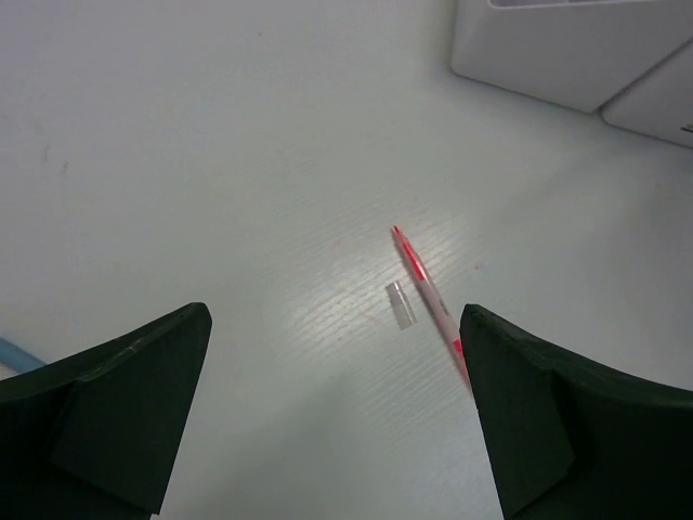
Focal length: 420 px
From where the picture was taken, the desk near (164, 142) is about 29.9 cm away.
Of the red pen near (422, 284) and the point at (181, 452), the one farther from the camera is the red pen near (422, 284).
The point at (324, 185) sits 31.4 cm from the camera.
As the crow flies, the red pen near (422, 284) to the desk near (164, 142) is 21.1 cm.
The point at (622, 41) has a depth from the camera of 30.1 cm.
